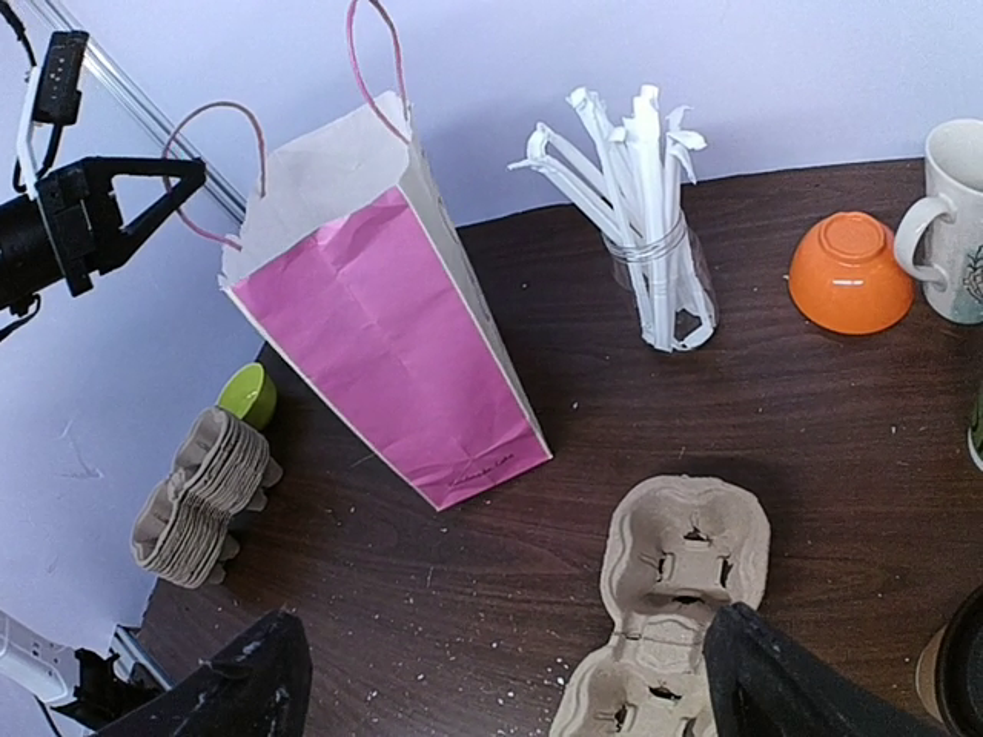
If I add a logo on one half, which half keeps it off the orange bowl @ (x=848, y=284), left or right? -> left
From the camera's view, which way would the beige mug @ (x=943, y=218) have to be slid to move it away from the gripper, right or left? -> right
